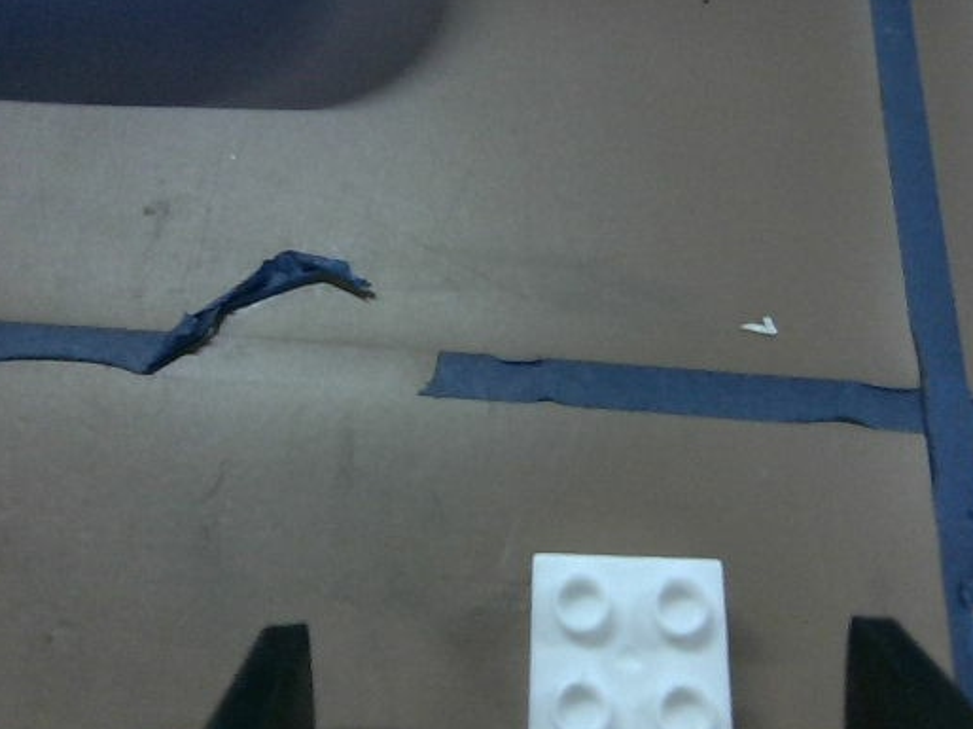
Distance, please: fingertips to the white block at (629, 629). Close to 0.022 meters.
